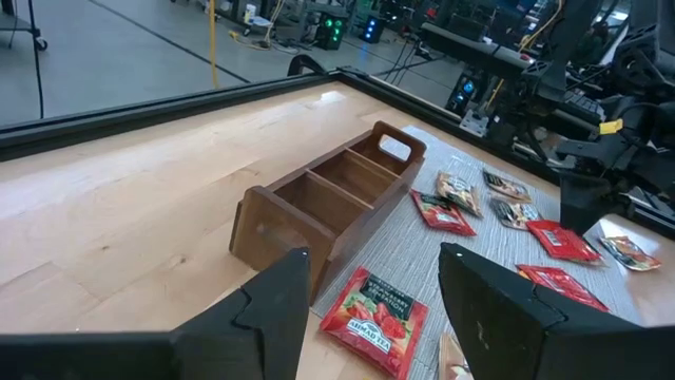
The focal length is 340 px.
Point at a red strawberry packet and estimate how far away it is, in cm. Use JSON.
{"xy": [375, 317], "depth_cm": 24.9}
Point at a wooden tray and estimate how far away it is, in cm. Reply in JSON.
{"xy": [322, 209], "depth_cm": 30.4}
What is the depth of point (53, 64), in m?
2.10
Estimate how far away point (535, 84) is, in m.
0.60
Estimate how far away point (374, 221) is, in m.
0.31
